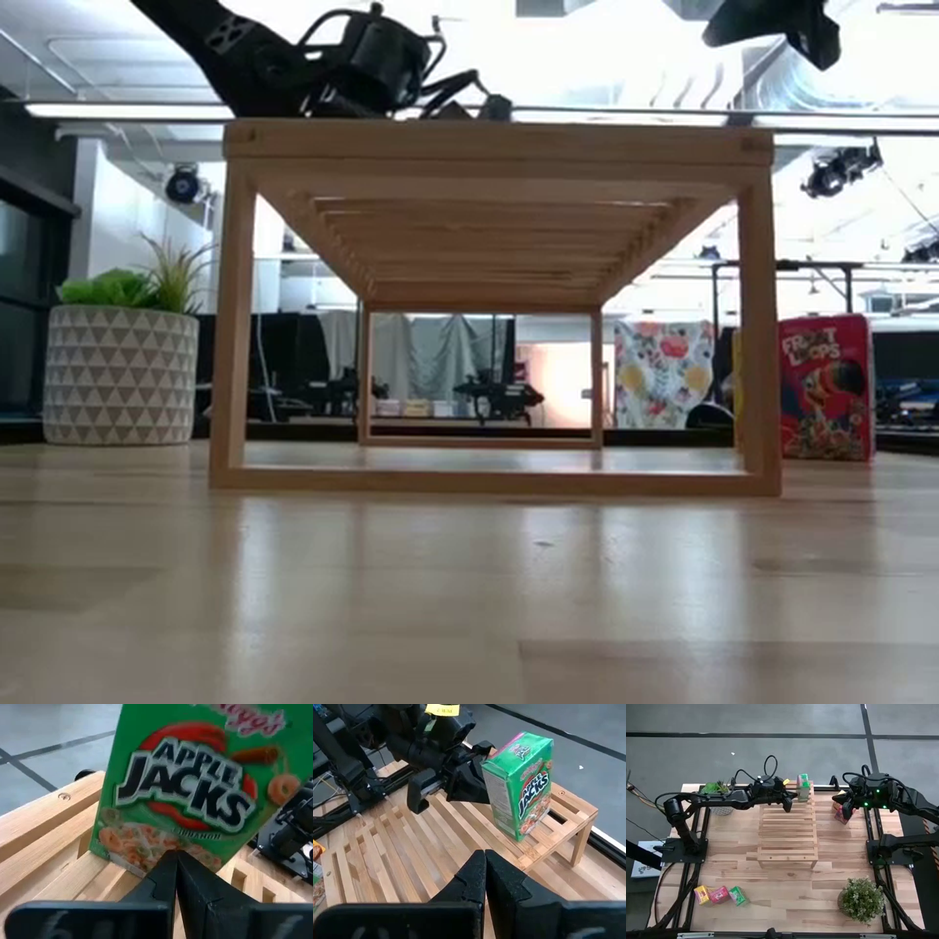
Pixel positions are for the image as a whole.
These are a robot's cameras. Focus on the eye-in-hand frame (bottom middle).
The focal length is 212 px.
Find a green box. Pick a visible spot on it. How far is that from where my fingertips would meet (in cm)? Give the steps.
Where the fingertips would meet: pixel (486, 857), depth ~ 10.9 cm
Green box: pixel (521, 782), depth ~ 22.7 cm
Forward = object depth - fingertip depth = 22.7 - 10.9 = 11.8 cm
Right of the fingertips ~ 4.8 cm
Down from the fingertips ~ -6.1 cm
Straight-line distance = sqrt(forward**2 + right**2 + down**2) = sqrt(11.8**2 + 4.8**2 + (-6.1)**2) = 14.1 cm
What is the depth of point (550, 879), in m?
0.423
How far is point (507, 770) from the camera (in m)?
0.214
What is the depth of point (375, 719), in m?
0.315
